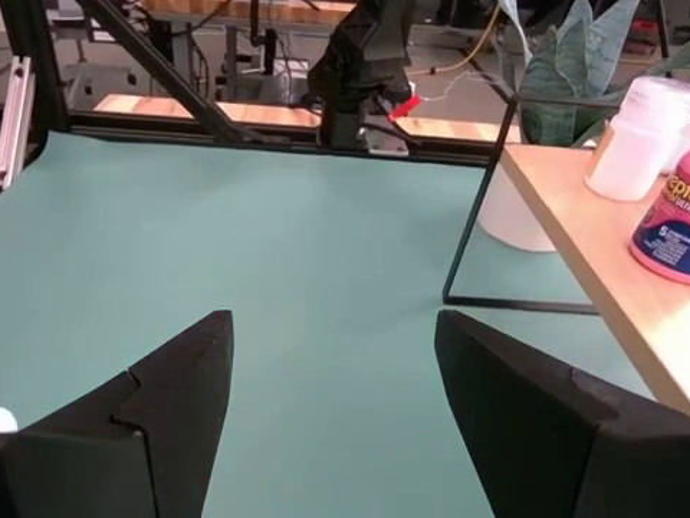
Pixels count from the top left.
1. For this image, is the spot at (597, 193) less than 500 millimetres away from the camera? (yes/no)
Yes
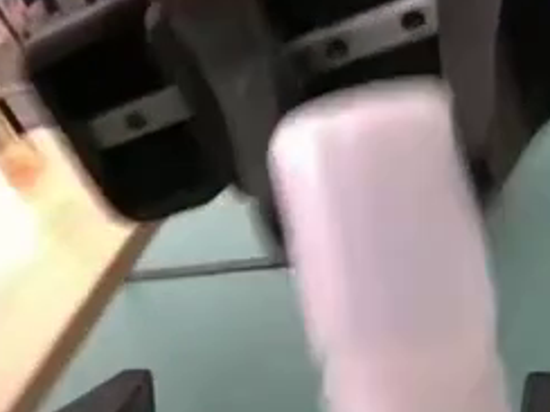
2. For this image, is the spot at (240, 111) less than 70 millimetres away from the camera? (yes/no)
No
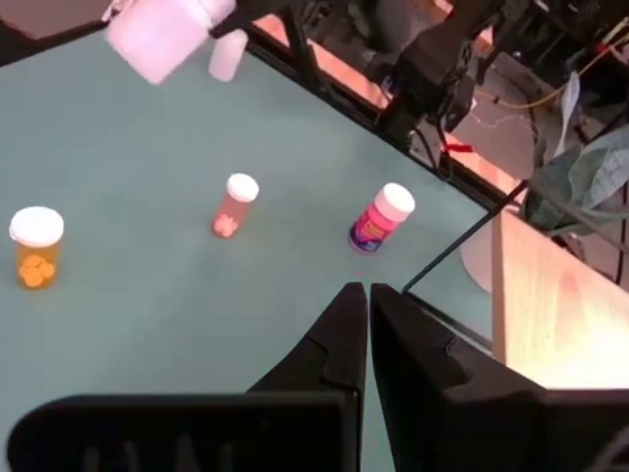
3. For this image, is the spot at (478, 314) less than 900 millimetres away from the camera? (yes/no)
Yes
